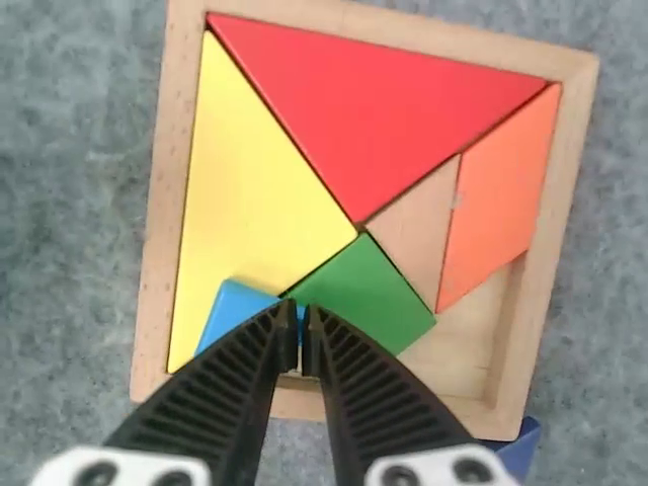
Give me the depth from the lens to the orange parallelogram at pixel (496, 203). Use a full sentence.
The distance between the lens and the orange parallelogram at pixel (496, 203) is 13.9 centimeters.
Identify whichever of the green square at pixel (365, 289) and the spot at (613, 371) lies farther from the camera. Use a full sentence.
Given the green square at pixel (365, 289) and the spot at (613, 371), the farther one from the lens is the spot at (613, 371).
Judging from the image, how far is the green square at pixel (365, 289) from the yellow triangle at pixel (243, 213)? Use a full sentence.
Taking depth into account, the green square at pixel (365, 289) and the yellow triangle at pixel (243, 213) are 4.3 centimeters apart.
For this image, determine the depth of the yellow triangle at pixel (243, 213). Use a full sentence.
The yellow triangle at pixel (243, 213) sits 13.4 centimeters from the camera.
